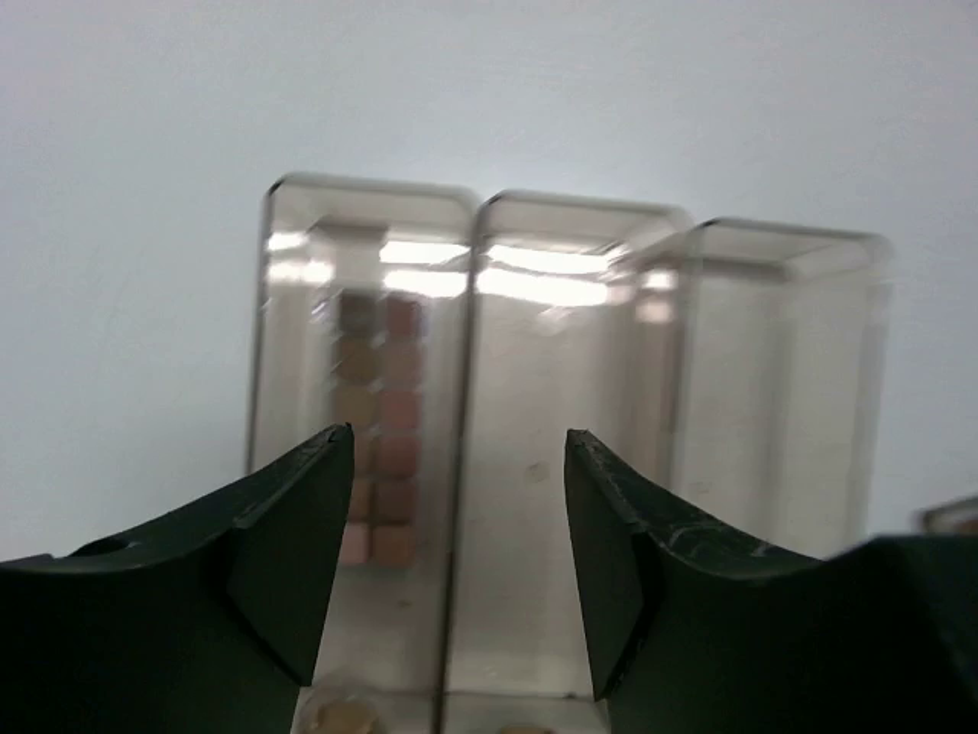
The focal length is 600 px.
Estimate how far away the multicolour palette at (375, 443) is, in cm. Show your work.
Real size ~ 12.3 cm
Opposite edges: (373, 561), (379, 292)
Size in the image = sqrt((379 - 373)**2 + (561 - 292)**2) = 269 px
Distance = focal length * real size / size in the image = 600 * 12.3 / 269 = 27.4 cm
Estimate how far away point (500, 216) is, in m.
0.275
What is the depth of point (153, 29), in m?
0.266
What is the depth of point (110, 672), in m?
0.057
